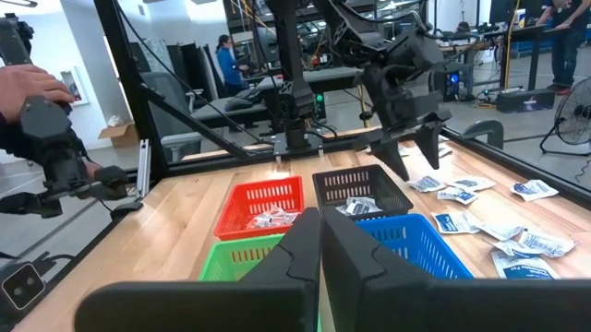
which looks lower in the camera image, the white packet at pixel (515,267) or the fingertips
the white packet at pixel (515,267)
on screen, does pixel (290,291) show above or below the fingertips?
below
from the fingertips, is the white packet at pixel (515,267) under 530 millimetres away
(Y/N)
Y
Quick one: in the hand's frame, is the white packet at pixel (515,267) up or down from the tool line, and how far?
down by 150 millimetres
